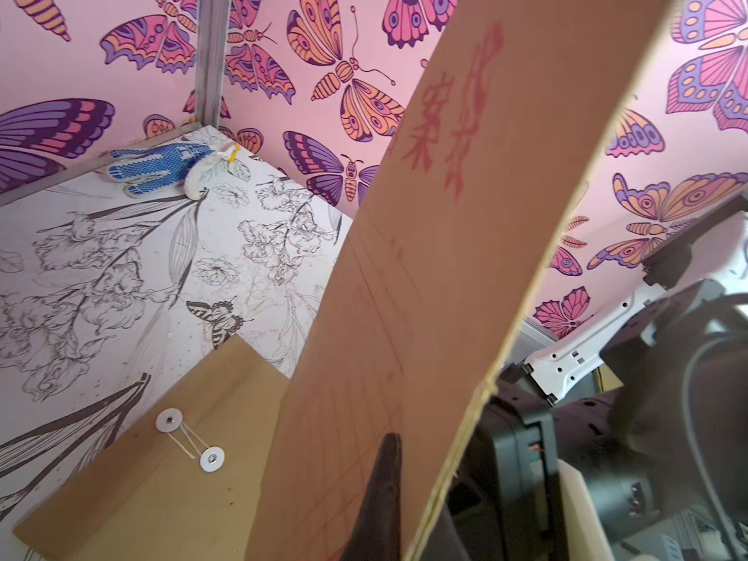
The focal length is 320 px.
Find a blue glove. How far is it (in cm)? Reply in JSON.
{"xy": [159, 166], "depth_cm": 53.9}
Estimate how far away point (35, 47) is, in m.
0.39
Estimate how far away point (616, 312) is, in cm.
40.7
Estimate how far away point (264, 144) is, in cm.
73.0
